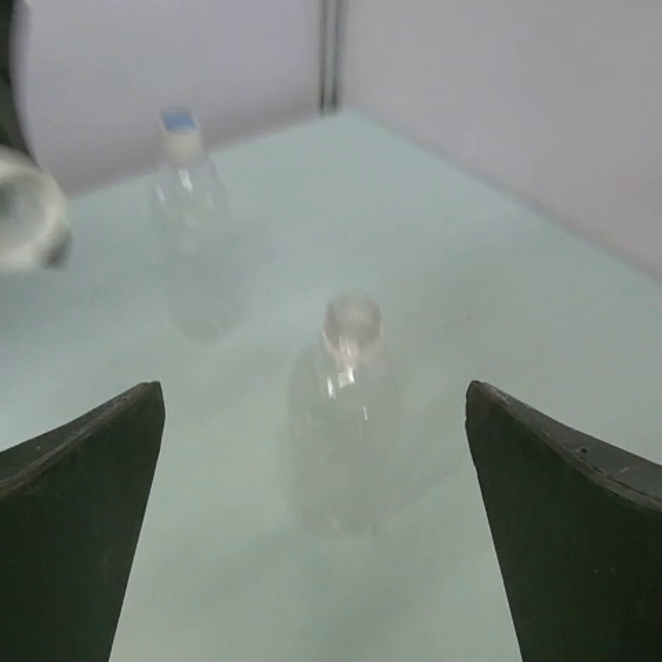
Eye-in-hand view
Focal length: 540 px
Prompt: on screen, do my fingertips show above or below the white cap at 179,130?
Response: below

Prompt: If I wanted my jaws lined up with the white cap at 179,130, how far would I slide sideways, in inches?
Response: 3.8 inches left

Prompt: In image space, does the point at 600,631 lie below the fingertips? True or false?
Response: true

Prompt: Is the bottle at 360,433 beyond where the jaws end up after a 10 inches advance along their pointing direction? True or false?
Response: false

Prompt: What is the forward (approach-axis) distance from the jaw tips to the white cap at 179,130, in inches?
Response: about 10.8 inches

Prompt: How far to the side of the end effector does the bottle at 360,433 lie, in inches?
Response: 1.5 inches right

